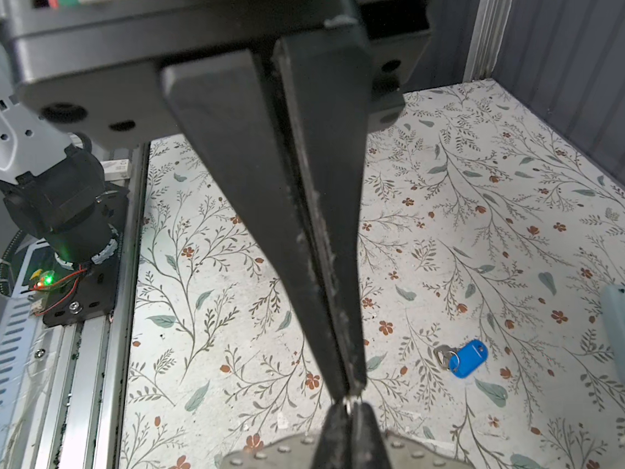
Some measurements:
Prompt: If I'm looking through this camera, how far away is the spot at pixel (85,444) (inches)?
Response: 14.5

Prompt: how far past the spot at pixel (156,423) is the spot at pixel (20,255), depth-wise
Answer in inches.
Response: 5.8

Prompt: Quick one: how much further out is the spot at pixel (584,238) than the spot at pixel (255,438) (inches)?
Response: 4.4

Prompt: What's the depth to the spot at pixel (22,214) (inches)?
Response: 16.2

